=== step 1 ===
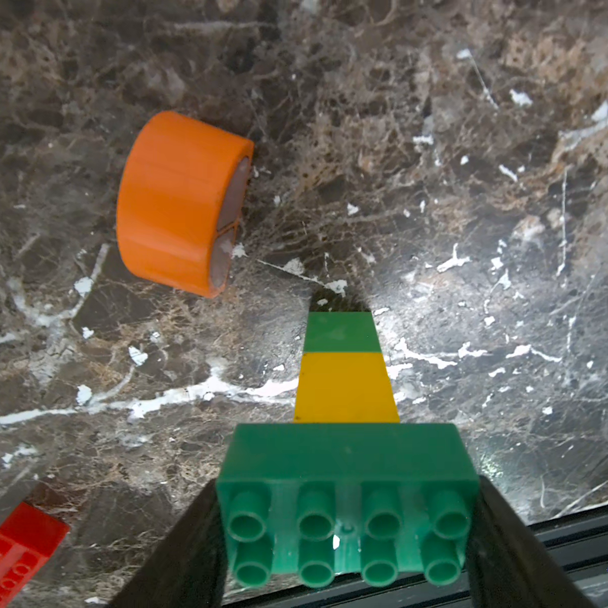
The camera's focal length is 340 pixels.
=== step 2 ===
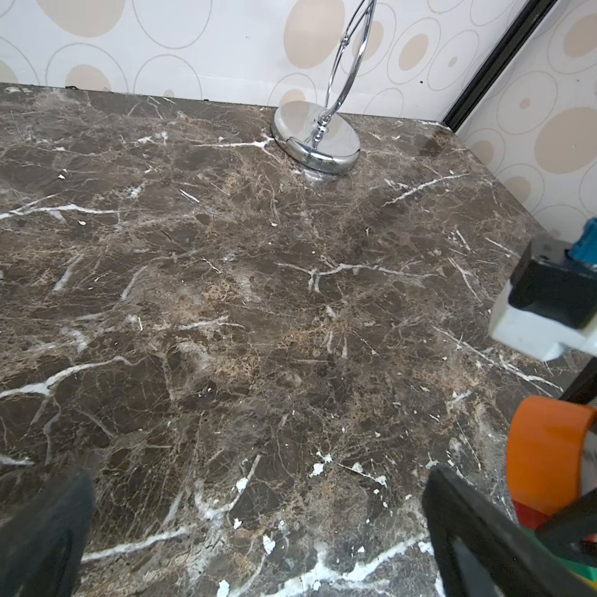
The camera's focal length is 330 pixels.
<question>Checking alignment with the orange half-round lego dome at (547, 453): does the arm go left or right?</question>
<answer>right</answer>
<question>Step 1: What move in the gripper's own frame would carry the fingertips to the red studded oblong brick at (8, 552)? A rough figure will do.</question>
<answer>left 7 inches, then down 5 inches, then forward 2 inches</answer>
